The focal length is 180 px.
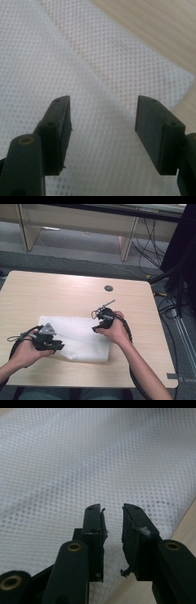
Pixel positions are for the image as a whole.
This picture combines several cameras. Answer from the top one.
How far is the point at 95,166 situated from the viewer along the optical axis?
0.400 ft

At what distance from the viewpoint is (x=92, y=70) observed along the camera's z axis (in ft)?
0.516

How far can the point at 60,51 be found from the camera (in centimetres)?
16.1

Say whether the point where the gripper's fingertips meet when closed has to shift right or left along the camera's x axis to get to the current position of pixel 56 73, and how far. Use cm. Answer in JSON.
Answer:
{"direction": "left", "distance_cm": 4.0}

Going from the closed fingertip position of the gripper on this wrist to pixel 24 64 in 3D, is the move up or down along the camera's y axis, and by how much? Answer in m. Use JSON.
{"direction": "up", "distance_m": 0.037}

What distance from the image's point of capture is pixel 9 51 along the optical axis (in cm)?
16.1

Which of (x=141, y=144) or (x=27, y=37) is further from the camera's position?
(x=27, y=37)

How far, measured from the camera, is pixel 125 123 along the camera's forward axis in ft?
0.471

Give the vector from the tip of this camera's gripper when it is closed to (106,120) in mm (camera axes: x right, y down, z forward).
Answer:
(5, 12, 35)

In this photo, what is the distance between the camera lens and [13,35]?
0.164m

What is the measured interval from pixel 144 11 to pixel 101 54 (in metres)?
0.059

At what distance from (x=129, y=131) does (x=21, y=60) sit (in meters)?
0.114

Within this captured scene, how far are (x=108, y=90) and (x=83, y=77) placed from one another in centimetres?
2.5

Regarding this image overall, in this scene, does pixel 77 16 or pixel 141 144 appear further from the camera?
pixel 77 16

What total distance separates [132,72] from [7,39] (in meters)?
0.121

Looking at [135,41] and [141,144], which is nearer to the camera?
[141,144]

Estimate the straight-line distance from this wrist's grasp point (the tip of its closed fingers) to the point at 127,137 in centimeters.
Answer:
4.0

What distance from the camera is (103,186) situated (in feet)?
0.373

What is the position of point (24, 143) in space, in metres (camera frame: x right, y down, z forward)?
(-0.028, 0.017, 0.066)

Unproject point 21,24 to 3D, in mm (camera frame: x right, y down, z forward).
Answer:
(-74, -72, 167)

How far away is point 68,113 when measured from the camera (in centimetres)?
9.4

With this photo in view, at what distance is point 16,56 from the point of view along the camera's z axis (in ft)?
0.524

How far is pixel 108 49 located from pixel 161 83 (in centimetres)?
5.6

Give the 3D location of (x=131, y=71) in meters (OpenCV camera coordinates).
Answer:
(0.030, -0.023, 0.159)

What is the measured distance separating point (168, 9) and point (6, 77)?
6.42 inches
